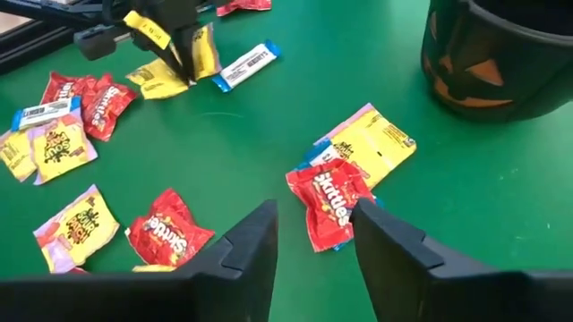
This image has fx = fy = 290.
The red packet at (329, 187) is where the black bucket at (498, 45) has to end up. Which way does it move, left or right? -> Left.
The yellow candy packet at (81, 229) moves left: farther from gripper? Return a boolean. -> True
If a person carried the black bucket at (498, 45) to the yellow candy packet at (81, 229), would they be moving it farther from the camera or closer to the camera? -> Farther.
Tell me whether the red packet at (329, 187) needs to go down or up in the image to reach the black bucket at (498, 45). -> Up.
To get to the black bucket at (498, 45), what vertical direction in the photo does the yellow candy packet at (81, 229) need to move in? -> Up.
